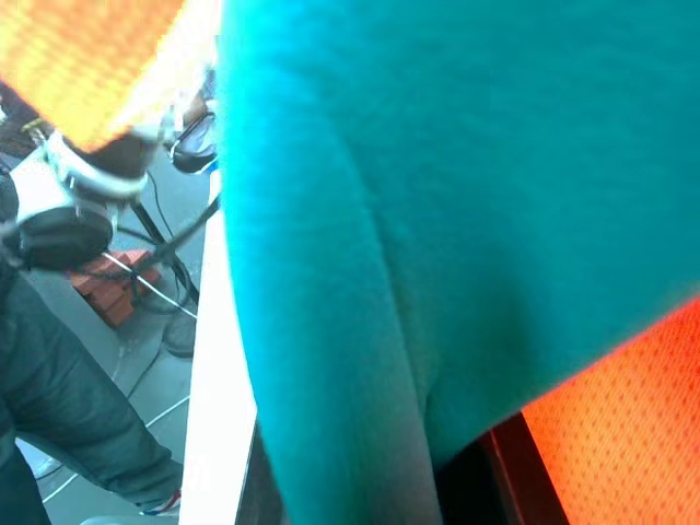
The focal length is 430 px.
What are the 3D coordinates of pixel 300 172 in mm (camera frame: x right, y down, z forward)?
(-5, -10, 49)

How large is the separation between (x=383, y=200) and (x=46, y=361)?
0.796 m

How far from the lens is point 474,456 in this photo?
0.202 ft

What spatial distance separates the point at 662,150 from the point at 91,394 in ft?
2.897

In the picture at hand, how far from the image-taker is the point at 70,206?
0.278 metres

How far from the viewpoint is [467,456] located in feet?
0.204

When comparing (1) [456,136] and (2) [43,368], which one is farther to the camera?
(2) [43,368]

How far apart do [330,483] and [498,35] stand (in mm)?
56

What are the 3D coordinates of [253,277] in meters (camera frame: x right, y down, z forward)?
(-0.011, 0.002, 0.051)

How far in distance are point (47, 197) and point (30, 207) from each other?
0.015 m

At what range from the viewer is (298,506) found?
0.178 ft

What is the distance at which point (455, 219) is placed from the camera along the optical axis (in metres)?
0.055

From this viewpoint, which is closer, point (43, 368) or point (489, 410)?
point (489, 410)

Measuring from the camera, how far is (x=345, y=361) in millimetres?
51

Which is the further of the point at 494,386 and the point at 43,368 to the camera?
the point at 43,368

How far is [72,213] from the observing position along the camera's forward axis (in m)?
0.279

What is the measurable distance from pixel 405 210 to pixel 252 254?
1.9 centimetres

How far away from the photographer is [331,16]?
46mm

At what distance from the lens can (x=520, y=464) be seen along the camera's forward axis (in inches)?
2.40

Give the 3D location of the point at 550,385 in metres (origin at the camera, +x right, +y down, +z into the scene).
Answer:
(0.030, 0.018, 0.063)

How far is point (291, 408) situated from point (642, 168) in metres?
0.053
